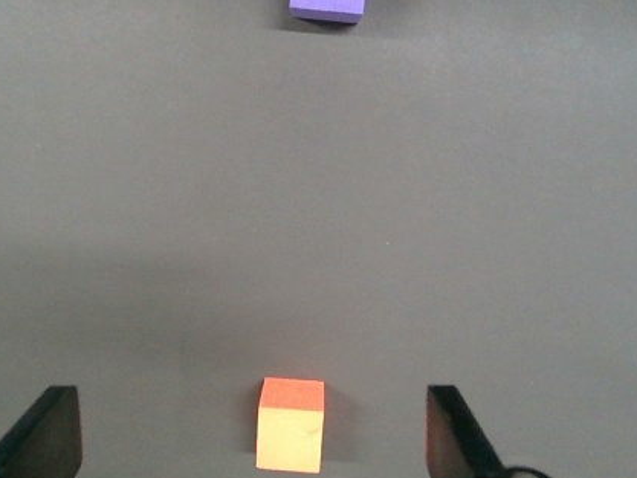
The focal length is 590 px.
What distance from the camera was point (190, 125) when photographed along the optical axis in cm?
55.3

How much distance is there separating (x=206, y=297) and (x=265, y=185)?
127 mm

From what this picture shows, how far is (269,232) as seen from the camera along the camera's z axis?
576mm

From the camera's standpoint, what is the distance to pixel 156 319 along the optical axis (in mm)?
596

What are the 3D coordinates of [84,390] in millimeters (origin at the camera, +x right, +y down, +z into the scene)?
(-245, 158, 613)

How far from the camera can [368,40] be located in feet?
1.76

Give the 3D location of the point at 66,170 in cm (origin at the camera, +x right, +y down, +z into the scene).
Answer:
(-24.8, -6.7, 56.3)

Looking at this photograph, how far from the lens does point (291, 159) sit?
0.56 meters

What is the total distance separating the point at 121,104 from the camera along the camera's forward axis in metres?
0.55

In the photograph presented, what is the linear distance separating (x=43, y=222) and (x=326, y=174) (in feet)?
0.94

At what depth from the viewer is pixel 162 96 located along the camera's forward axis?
54.7cm

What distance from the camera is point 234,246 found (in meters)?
0.58

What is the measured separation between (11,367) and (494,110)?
0.55 meters

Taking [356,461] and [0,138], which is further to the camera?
[356,461]

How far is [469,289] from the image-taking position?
1.928 ft

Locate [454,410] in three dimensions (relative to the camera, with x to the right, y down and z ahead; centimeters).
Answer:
(3.0, 3.8, 13.8)

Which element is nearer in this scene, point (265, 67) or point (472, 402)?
point (265, 67)

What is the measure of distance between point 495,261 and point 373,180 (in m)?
0.14

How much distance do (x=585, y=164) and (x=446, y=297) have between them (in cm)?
17.9

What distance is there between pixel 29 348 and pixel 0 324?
3.9cm

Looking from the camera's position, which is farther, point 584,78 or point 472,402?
point 472,402
